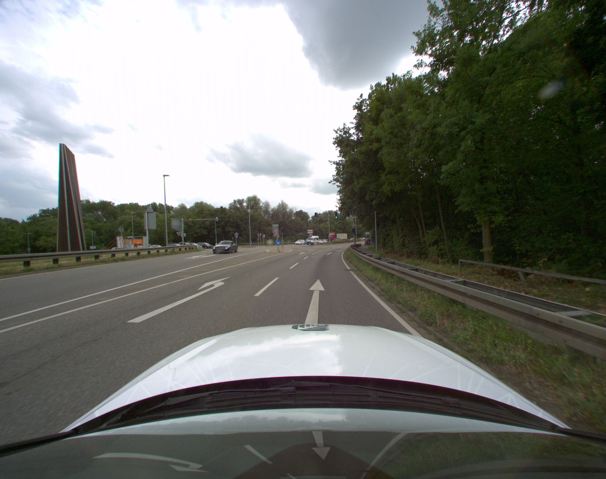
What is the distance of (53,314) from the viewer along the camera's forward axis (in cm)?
441

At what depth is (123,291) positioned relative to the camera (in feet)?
21.5

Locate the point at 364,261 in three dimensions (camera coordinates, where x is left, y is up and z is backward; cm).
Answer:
(-310, -123, -1233)

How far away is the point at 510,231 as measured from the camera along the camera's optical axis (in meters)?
10.6

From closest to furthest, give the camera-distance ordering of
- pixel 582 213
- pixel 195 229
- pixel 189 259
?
1. pixel 582 213
2. pixel 189 259
3. pixel 195 229

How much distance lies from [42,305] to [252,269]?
24.2 feet

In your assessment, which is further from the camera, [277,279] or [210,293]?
[277,279]

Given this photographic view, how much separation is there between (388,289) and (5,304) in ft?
30.1

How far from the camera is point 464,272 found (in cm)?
806

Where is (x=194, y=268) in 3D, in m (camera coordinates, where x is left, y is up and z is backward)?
(5.98, -1.60, -12.05)

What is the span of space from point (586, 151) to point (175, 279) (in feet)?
46.6

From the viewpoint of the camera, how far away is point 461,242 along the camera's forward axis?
40.8ft

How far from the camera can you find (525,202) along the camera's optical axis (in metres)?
13.3

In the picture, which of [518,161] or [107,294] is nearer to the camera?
[107,294]

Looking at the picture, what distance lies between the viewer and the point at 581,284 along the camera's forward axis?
16.6 feet

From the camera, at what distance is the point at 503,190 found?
14.0 meters

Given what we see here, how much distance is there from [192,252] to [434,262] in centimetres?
2485

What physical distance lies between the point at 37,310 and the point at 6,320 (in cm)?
57

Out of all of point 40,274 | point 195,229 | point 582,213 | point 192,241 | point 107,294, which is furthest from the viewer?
point 192,241

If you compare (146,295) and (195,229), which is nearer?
(146,295)

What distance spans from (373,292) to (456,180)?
5108 mm

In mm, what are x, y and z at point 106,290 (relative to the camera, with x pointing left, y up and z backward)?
(5860, -1515, -6631)

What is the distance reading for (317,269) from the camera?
11731 millimetres
